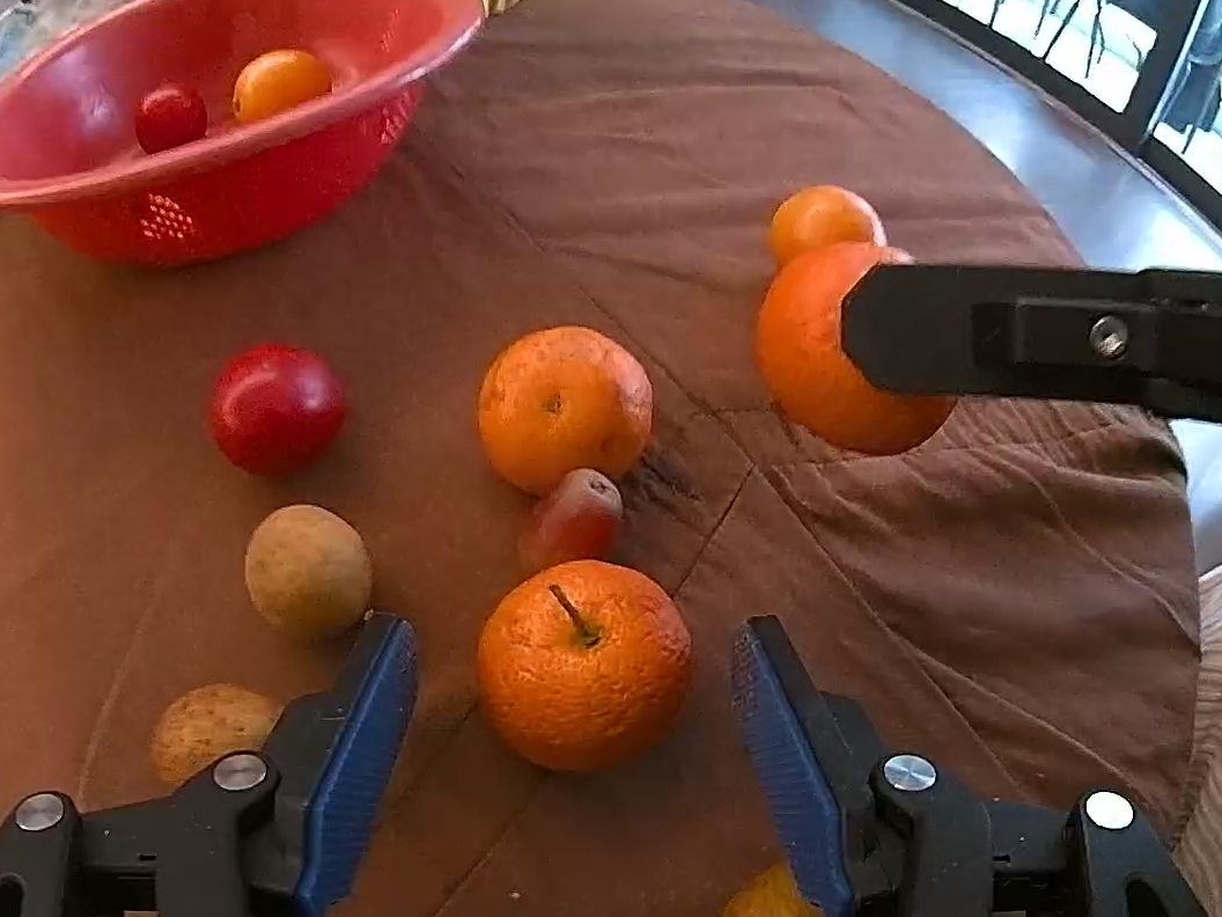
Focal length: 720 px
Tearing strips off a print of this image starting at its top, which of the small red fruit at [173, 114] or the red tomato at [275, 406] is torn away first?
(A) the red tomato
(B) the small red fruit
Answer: B
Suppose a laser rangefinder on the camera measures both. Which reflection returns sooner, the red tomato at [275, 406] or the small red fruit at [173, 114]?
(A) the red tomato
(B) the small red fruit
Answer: A
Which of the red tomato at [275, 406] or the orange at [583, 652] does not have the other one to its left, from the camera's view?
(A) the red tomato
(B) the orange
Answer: A
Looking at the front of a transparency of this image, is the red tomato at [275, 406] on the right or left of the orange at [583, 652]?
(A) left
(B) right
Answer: A
